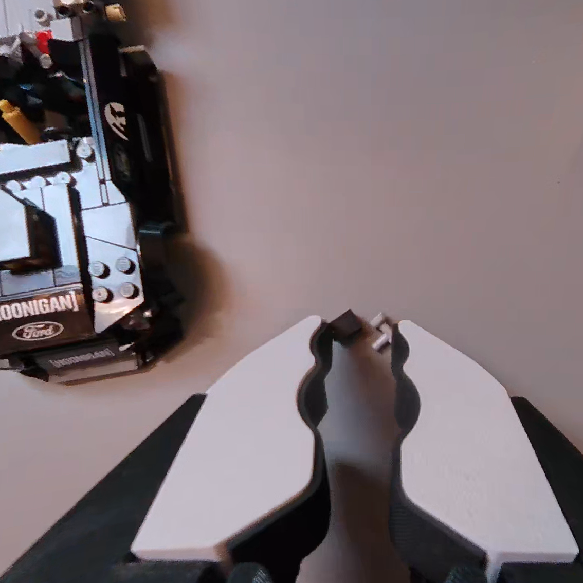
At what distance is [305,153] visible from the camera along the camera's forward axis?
0.17 meters

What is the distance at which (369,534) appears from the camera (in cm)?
13.5

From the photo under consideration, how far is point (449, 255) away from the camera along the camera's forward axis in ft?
0.50

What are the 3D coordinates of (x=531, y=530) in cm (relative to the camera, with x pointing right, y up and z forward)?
(3.8, -3.8, 5.5)

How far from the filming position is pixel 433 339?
108 millimetres

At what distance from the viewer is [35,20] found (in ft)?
0.56

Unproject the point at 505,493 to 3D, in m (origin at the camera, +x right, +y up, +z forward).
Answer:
(0.037, -0.035, 0.061)

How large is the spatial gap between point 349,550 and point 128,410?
0.10 metres

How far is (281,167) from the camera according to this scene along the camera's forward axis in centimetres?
17.2

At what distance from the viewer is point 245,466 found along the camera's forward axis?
7.4 cm

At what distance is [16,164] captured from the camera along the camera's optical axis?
0.16 metres

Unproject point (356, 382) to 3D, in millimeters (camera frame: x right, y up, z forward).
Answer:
(26, -35, 148)

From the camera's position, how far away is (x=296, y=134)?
0.17 metres
